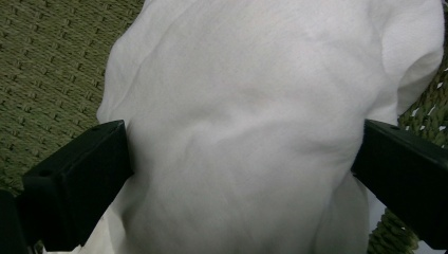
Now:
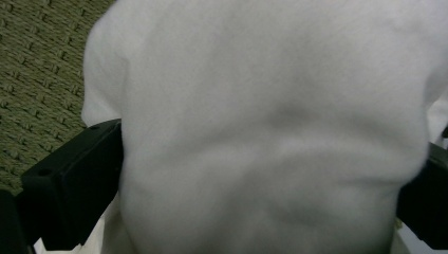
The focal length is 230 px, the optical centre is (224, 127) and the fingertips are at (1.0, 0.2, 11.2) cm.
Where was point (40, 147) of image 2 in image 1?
[58, 146]
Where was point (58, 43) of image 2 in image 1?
[75, 57]
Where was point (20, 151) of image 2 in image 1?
[40, 150]
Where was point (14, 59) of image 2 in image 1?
[37, 71]
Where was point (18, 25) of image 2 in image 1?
[42, 42]
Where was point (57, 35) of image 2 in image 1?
[75, 50]
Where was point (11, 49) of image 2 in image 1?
[35, 62]
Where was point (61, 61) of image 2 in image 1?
[78, 72]
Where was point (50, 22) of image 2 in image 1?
[69, 39]
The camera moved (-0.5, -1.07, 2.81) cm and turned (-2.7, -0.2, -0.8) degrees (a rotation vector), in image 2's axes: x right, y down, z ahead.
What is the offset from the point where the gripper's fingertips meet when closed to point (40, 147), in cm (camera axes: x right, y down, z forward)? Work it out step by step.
Match in image 1: (58, 146)
Lens distortion: small
Corrected for the turn = (58, 146) rotated by (2.7, 0.2, 0.8) degrees = (59, 133)
Disparity in x = 59 - 40 = 19 px
Pixels from centre = 59 - 224 = -165 px
Depth = (focal length * move right - pixels from centre * move ahead) / disparity = (230 * (-0.5) - (-165) * 2.81) / 19 = (-115 - (-463.65)) / 19 = 348.65 / 19 = 18.3 cm
Right of the camera = (x - centre x) * depth / focal length = (40 - 224) * 18.3 / 230 = -14.6 cm
Down from the camera = (y - centre y) * depth / focal length = (147 - 127) * 18.3 / 230 = 1.6 cm
Offset = (right, down, depth) - fingertips = (-14.6, 1.6, 18.3) - (1.0, 0.2, 11.2) = (-15.6, 1.4, 7.1) cm
If I closed now, would that point be between the fingertips? no
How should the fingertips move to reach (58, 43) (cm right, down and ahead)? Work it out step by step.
Match in image 1: (75, 57)
Lens distortion: small
Corrected for the turn = (75, 57) rotated by (2.7, 0.2, 0.8) degrees = (75, 43)
Disparity in x = 75 - 58 = 17 px
Pixels from centre = 75 - 224 = -149 px
Depth = (focal length * move right - pixels from centre * move ahead) / disparity = (230 * (-0.5) - (-149) * 2.81) / 17 = (-115 - (-418.69)) / 17 = 303.69 / 17 = 17.9 cm
Right of the camera = (x - centre x) * depth / focal length = (58 - 224) * 17.9 / 230 = -12.9 cm
Down from the camera = (y - centre y) * depth / focal length = (43 - 127) * 17.9 / 230 = -6.5 cm
Offset = (right, down, depth) - fingertips = (-12.9, -6.5, 17.9) - (1.0, 0.2, 11.2) = (-13.9, -6.7, 6.7) cm
If I closed now, would that point be between the fingertips? no
